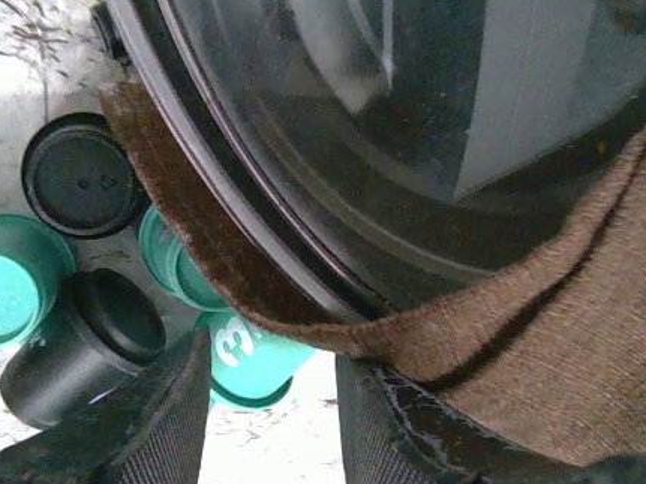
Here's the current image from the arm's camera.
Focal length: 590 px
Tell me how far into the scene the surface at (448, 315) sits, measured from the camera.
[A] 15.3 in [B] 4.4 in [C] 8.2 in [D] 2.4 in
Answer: B
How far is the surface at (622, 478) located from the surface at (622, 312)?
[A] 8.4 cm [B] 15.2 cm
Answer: A
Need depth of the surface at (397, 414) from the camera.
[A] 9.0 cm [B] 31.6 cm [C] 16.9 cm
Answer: A
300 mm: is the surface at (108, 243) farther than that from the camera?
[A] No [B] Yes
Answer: A
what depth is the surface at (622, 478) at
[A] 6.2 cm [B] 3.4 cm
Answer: B
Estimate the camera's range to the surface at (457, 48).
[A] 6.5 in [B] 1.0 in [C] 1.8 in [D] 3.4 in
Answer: A
